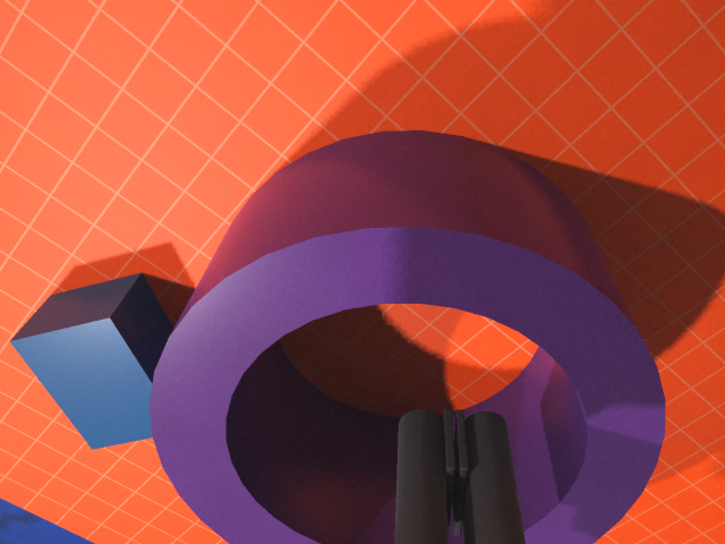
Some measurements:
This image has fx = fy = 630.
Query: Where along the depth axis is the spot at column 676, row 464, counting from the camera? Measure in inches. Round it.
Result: ~8 in
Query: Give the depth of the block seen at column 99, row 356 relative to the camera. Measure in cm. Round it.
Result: ~16 cm
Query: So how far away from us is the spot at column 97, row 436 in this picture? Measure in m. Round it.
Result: ~0.18 m
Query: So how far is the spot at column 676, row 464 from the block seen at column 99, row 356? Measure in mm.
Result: ~175 mm
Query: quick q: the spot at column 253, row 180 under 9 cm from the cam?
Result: nope
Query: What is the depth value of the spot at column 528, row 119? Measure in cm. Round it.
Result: ~14 cm
